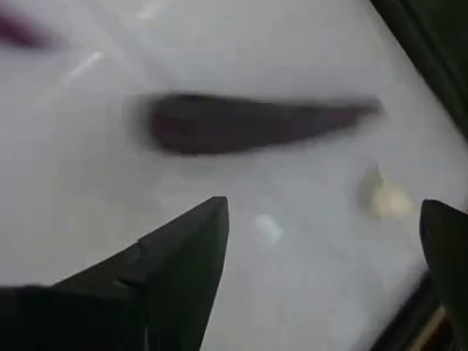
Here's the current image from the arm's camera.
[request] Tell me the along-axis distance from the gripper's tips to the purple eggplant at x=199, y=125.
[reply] 11.6 centimeters
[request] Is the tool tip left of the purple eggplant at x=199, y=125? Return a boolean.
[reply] false
